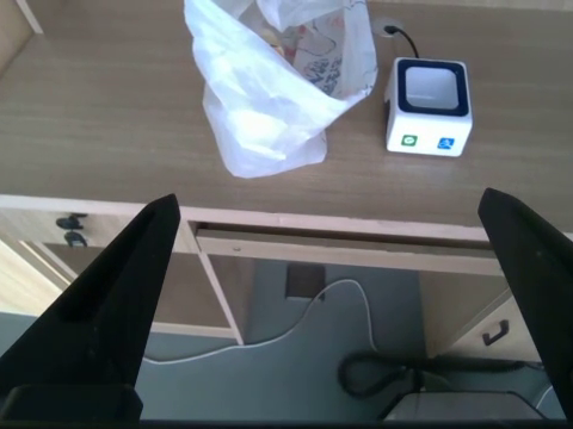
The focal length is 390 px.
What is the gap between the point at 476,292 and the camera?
2.514ft

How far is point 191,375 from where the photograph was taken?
3.424ft

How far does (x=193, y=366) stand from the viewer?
1057 mm

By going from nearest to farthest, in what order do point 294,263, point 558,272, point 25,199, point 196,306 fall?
point 558,272 → point 25,199 → point 196,306 → point 294,263

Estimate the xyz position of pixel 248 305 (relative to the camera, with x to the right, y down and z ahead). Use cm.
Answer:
(-10.8, 26.6, 113.1)

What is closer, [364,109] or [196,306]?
[364,109]

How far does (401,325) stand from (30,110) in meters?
0.99

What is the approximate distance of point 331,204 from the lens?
1.532 feet

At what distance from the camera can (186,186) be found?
0.48 metres

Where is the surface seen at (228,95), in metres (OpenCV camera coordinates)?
(-0.055, -0.112, 0.377)

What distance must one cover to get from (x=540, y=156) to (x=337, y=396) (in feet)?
2.51

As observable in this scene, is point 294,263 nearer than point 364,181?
No

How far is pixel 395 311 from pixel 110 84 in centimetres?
92.1

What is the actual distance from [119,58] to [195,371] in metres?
0.79

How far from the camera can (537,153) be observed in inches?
20.41

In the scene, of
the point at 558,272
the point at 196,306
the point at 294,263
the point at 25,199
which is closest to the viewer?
the point at 558,272

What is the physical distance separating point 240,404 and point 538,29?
1.04 metres

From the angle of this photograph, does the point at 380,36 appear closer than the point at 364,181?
No

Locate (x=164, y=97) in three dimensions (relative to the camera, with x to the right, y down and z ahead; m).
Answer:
(-0.179, -0.171, 0.578)

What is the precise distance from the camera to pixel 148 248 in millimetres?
105

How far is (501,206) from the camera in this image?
0.11m

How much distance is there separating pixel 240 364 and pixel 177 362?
173 millimetres

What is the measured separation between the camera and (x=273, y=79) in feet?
1.18
